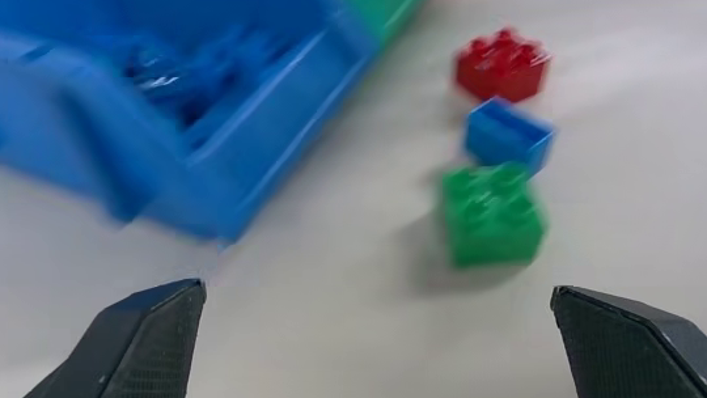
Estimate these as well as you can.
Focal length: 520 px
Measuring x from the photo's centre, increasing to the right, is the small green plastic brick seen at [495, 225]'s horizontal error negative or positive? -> positive
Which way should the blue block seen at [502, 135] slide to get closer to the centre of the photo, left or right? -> left
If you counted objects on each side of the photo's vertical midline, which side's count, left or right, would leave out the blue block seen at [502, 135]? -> left
